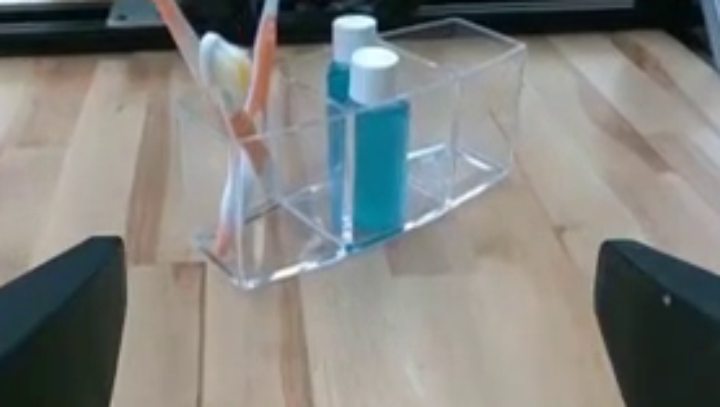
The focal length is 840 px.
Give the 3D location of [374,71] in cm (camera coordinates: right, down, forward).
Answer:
(0.6, -6.2, 38.8)

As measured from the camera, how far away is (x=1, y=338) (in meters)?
0.074

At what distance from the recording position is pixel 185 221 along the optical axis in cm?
43.3

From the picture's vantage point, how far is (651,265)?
0.099 metres

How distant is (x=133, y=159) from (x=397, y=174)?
0.552 ft

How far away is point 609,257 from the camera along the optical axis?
0.358 ft

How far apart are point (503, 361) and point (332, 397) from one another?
7.3 cm

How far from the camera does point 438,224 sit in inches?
17.25

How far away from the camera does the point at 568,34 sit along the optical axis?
26.29 inches

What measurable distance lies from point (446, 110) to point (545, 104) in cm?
11.5

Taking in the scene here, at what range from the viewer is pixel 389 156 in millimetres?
408

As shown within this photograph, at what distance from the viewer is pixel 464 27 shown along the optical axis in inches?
25.74

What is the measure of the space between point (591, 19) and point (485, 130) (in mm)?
216

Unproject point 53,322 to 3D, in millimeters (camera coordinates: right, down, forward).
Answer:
(-30, 12, 81)

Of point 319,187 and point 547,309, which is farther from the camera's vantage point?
point 319,187

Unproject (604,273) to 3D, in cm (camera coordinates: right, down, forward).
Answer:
(3.1, 0.9, 11.1)

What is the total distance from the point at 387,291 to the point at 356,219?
45 mm

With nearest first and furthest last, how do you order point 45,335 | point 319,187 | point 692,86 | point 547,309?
1. point 45,335
2. point 547,309
3. point 319,187
4. point 692,86

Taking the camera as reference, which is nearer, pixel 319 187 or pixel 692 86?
pixel 319 187

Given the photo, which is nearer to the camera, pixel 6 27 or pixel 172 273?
pixel 172 273

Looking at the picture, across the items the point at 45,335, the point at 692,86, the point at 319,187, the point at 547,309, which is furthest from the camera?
the point at 692,86

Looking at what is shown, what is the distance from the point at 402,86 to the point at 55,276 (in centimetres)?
32.0

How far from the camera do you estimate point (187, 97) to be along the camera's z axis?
0.557 metres
